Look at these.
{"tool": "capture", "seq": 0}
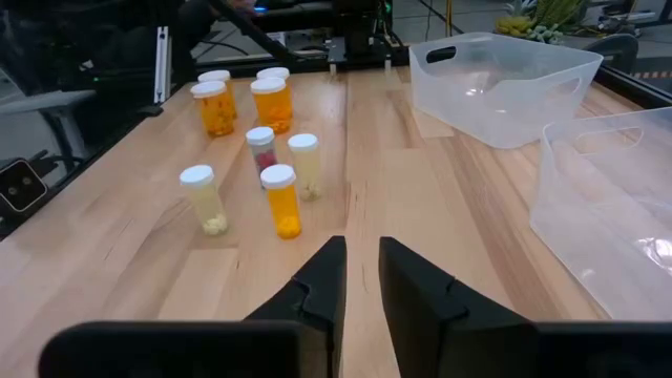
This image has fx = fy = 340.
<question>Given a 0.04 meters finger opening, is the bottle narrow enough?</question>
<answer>Yep.</answer>
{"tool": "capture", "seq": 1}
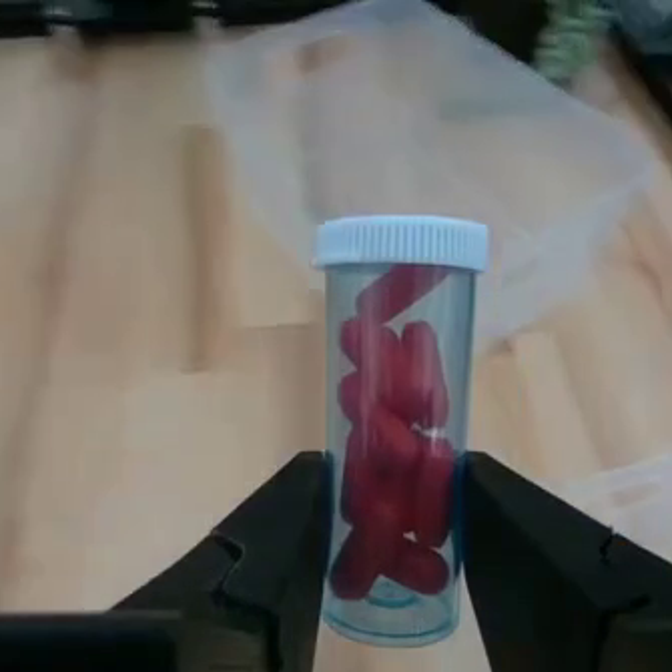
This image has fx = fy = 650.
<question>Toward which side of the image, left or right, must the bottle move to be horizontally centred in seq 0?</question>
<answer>Right.</answer>
